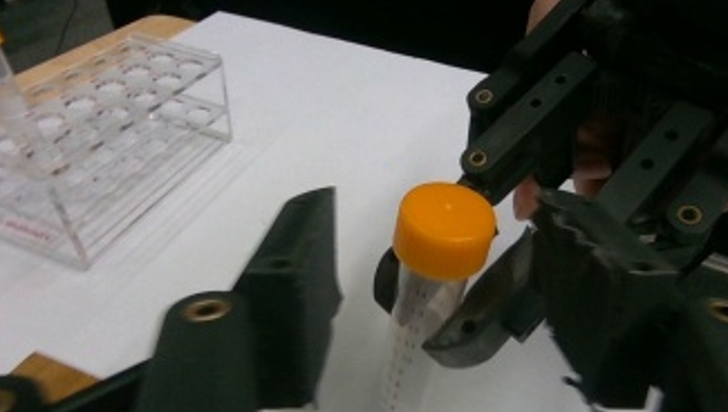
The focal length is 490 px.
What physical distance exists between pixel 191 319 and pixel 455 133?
0.38m

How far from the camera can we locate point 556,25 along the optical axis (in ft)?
0.49

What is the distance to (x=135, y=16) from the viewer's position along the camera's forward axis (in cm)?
143.2

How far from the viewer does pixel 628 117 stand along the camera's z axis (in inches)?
5.93

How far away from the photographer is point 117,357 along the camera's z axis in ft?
0.83

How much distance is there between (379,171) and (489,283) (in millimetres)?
269

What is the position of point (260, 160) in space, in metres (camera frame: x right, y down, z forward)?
(-0.080, -0.036, 0.386)

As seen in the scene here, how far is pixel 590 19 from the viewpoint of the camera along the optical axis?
14.5 centimetres

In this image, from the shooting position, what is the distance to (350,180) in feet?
1.22

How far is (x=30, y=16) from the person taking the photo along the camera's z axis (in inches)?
81.11

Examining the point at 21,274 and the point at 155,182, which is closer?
the point at 21,274

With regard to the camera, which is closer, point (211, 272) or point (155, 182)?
point (211, 272)

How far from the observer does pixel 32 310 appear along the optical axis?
0.898 feet

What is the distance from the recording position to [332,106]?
45.1 centimetres

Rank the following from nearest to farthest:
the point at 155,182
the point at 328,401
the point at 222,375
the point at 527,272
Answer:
the point at 222,375
the point at 527,272
the point at 328,401
the point at 155,182

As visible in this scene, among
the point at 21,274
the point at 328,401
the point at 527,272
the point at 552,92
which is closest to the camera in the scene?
the point at 527,272

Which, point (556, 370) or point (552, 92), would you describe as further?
point (556, 370)

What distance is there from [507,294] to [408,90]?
0.39 meters

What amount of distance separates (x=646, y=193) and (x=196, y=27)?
1.826ft

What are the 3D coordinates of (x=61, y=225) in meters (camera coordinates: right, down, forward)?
(-0.168, 0.011, 0.280)

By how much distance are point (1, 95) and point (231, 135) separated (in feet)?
0.50

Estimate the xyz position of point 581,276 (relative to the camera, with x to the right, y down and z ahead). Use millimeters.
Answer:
(36, 12, 79)
